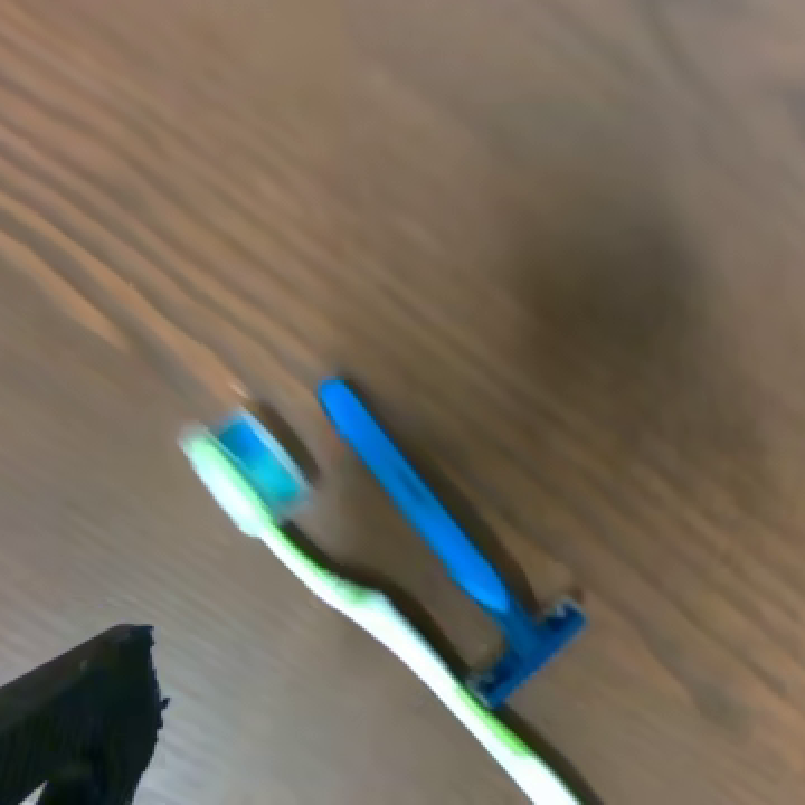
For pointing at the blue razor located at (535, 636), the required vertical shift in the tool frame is down.
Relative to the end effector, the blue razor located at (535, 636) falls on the right.
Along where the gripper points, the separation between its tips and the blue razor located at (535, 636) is 10.2 cm.
